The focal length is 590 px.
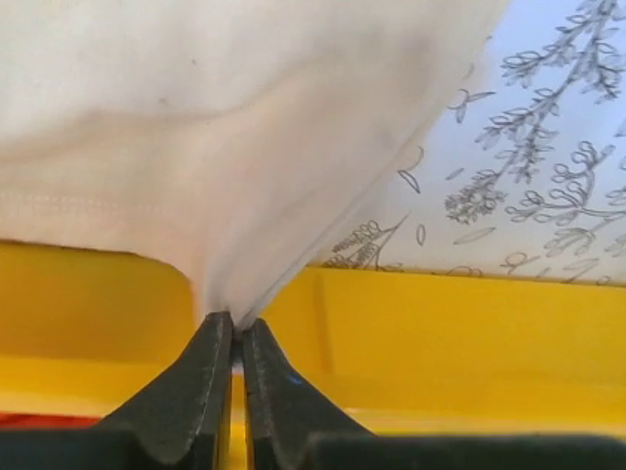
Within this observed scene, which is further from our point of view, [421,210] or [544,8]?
[421,210]

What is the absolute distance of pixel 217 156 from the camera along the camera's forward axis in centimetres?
16.4

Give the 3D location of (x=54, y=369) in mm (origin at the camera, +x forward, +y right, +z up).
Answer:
(146, -68, -36)

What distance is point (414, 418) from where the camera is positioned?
16.1 centimetres

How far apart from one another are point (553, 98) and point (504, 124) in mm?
13

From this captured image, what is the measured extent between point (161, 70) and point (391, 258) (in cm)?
10.7

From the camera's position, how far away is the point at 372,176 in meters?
0.173

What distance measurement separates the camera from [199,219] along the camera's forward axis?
0.180 meters

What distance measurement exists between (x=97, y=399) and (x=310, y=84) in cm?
9.8

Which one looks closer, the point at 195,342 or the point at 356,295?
the point at 195,342

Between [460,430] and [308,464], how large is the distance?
0.144 m

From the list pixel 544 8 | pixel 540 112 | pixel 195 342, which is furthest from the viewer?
pixel 540 112

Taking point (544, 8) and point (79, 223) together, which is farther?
point (79, 223)

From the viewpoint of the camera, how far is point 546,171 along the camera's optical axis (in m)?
0.187

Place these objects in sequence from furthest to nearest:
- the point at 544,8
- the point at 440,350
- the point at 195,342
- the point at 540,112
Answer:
1. the point at 440,350
2. the point at 540,112
3. the point at 544,8
4. the point at 195,342

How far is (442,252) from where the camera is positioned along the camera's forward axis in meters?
0.212

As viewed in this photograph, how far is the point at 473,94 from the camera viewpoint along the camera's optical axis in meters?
0.162

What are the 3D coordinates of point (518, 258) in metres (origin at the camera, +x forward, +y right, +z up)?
(0.219, 0.073, -0.008)

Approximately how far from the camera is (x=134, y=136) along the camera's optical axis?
156mm

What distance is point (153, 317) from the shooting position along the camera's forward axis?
0.568ft

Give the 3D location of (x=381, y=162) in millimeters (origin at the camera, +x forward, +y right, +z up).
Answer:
(171, 19, 20)
